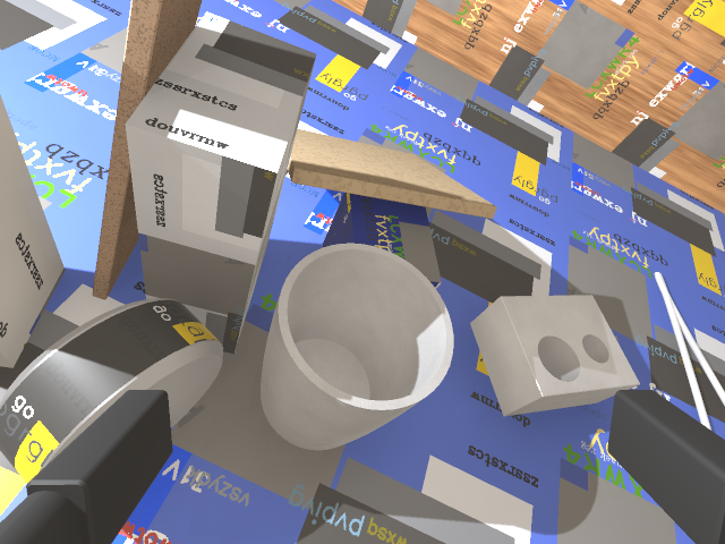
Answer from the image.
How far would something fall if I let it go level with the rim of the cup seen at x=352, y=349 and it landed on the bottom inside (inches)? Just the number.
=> 3.4
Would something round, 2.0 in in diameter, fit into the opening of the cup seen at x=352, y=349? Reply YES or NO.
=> YES
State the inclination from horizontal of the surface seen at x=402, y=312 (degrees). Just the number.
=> 88
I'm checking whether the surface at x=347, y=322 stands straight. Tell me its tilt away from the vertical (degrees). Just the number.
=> 5
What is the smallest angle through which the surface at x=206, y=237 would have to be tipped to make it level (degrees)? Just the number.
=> 90
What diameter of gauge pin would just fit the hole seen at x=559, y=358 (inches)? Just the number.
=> 1.3
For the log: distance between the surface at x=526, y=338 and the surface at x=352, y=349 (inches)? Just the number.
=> 4.5
